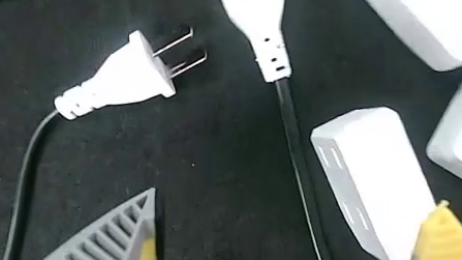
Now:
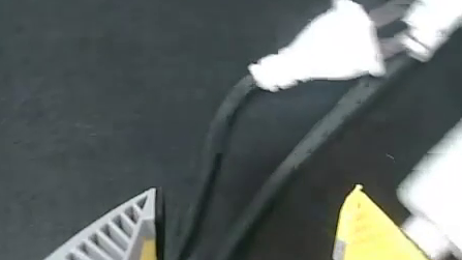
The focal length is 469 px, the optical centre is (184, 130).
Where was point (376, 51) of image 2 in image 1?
[168, 73]
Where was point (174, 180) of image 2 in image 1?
out of view
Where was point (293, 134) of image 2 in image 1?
[102, 156]
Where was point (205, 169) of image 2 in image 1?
[18, 200]
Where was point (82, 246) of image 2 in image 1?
on the gripper
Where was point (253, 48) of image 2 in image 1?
[53, 71]
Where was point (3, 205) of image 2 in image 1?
out of view
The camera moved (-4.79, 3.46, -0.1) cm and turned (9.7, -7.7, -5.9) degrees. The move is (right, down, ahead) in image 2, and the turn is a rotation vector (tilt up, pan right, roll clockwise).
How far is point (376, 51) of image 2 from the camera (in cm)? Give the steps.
Match in image 1: (168, 73)
Lens distortion: small
Corrected for the turn = (168, 73) rotated by (-9.7, 7.7, 5.9) degrees = (233, 155)
Shift in x = 233 - 376 = -143 px
Pixels from centre = 233 - 184 = 49 px
Depth = (focal length · move right - pixels from centre · move ahead) / shift = (469 · (-4.79) - 49 · (-0.1)) / (-143) = (-2246.51 - (-4.9)) / (-143) = -2241.61 / (-143) = 15.7 cm
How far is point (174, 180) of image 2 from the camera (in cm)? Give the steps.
Match in image 1: out of view, so can't triangulate
Depth by eye ≈ 17.1 cm
